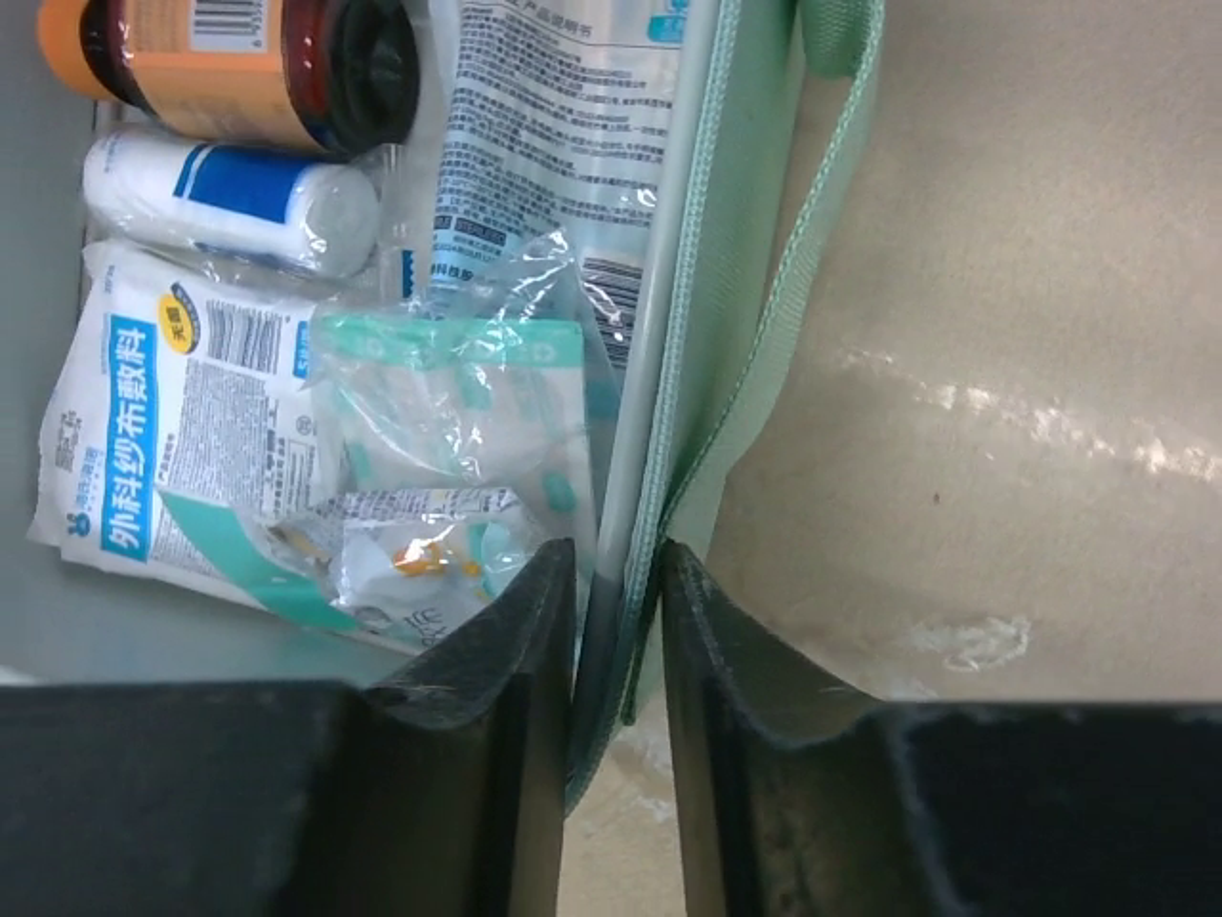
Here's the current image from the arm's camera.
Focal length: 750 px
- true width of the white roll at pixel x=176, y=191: 0.028 meters
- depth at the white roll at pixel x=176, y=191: 0.203 meters
